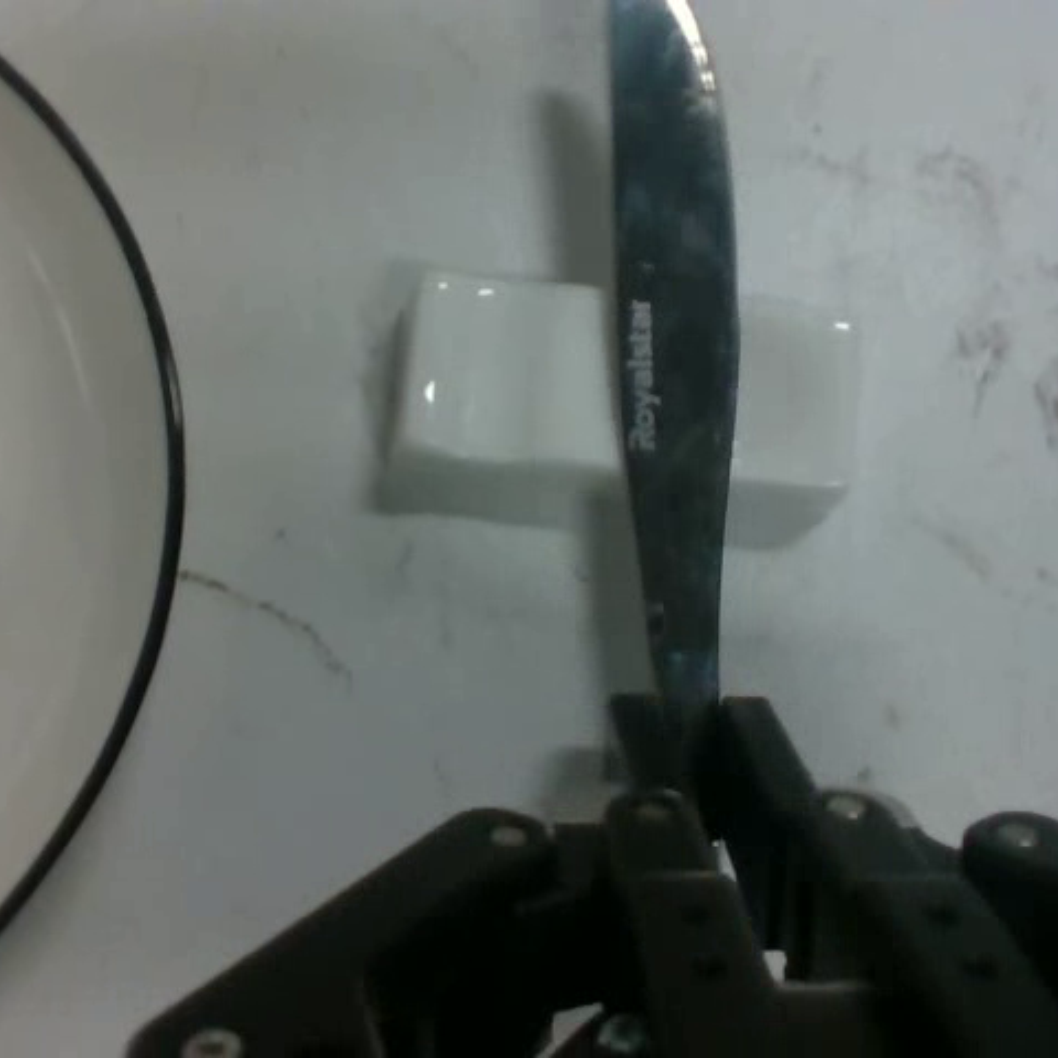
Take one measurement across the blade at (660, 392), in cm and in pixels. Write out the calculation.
Physical span ≈ 1.5 cm
Edges: (621, 393), (734, 392)
Apparent span = √((734 - 621)² + (393 - 392)²) = 113 px
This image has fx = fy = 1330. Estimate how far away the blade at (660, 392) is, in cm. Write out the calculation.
Depth = focal length × physical span / apparent span = 1330 × 1.5 / 113 = 17.7 cm
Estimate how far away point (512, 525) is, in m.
0.212
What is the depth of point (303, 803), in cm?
20.2
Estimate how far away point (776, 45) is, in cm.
23.0
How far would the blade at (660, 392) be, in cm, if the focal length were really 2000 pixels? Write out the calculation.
Depth = focal length × physical span / apparent span = 2000 × 1.5 / 113 = 26.5 cm
